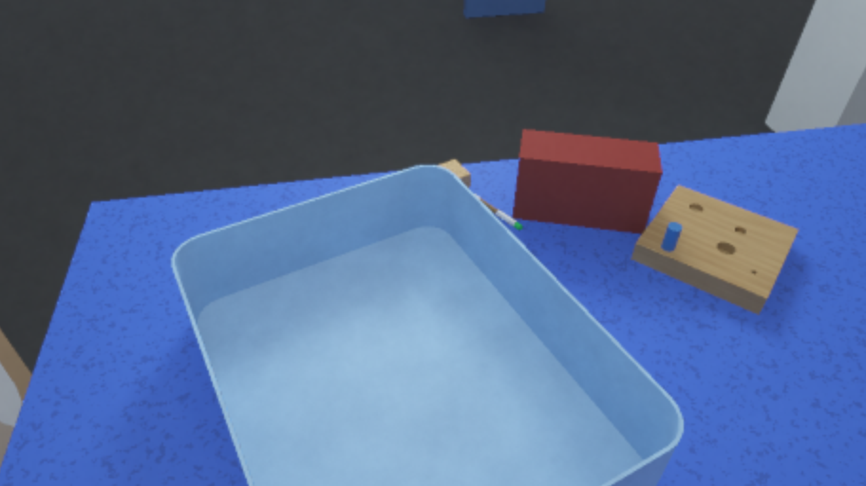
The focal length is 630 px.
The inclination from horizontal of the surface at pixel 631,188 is 90°.
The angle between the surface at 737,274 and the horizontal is 1°.
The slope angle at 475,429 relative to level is 0°.
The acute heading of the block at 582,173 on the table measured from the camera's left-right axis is 10°.
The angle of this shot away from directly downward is 47°.
